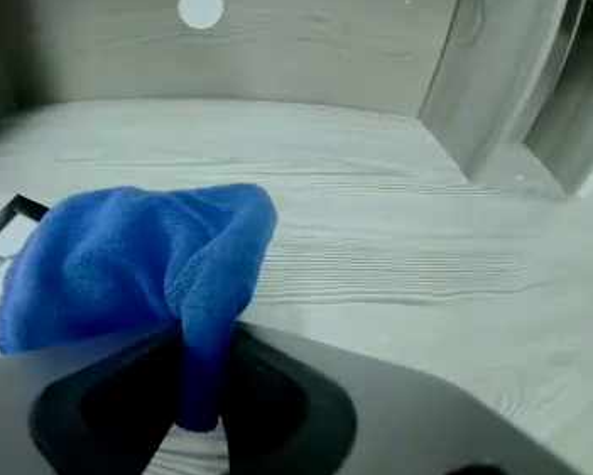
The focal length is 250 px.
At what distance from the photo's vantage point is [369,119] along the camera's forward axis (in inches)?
12.18

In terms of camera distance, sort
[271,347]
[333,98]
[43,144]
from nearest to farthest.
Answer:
[271,347] < [43,144] < [333,98]

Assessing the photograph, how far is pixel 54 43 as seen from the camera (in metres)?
0.16

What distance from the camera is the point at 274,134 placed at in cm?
25.0

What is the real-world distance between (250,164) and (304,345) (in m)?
0.17

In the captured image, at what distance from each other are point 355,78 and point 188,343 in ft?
1.10

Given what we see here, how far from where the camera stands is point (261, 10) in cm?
21.0

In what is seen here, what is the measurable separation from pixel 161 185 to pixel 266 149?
0.344 ft

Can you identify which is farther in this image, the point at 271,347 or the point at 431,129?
the point at 431,129

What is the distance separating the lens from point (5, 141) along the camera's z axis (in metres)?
0.16

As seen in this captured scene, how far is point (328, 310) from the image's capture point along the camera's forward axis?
0.523 feet

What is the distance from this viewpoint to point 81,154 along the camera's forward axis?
0.18 metres

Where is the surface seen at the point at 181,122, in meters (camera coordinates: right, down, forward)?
(-0.118, -0.124, 0.235)

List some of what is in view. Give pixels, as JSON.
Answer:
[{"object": "cloth", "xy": [120, 259]}]

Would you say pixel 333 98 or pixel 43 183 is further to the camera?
pixel 333 98

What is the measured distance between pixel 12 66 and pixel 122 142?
250 millimetres

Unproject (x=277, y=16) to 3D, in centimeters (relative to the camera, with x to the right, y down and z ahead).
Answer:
(-0.2, -23.5, 21.8)

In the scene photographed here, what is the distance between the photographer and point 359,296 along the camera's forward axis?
0.554 ft
